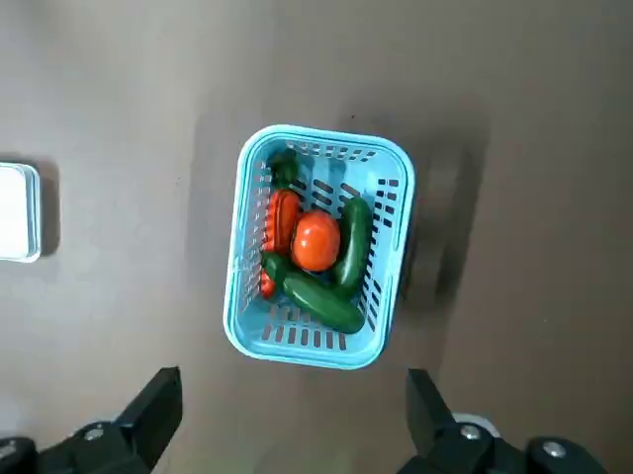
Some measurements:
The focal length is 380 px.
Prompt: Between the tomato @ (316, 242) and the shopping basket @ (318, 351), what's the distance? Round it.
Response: 14 cm

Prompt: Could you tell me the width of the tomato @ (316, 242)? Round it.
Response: 7 cm

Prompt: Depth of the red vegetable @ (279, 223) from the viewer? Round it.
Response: 54 cm

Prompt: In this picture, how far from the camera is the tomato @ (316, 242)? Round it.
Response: 51 cm

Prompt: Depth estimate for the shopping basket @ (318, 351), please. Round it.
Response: 47 cm

